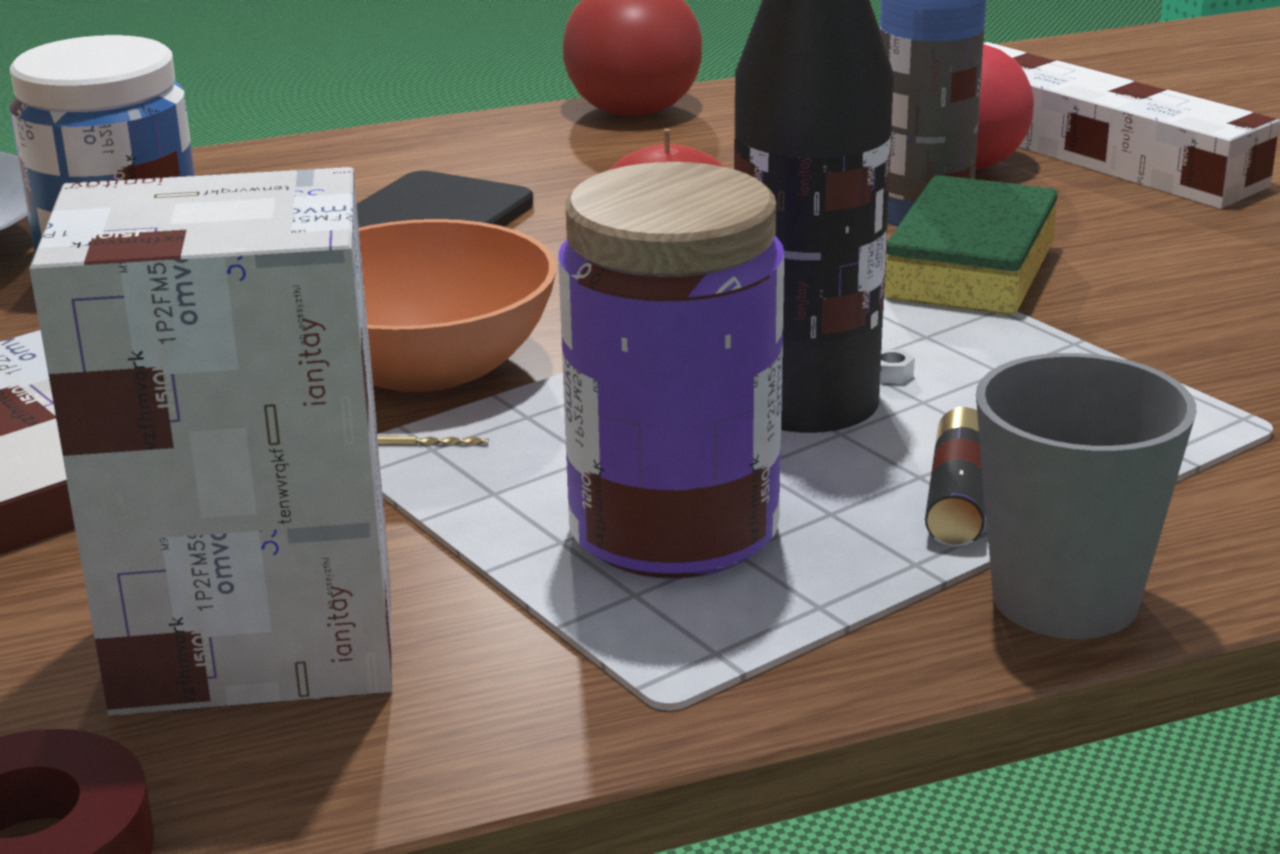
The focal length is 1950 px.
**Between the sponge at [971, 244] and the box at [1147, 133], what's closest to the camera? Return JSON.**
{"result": "sponge"}

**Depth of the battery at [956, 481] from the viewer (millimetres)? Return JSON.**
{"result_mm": 696}

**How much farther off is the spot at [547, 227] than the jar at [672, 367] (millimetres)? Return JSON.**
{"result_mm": 346}

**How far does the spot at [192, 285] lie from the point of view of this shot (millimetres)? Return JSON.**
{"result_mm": 555}

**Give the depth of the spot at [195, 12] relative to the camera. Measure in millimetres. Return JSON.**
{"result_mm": 4649}

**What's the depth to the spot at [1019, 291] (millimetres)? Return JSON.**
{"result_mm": 869}

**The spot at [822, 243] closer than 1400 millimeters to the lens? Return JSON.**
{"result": true}

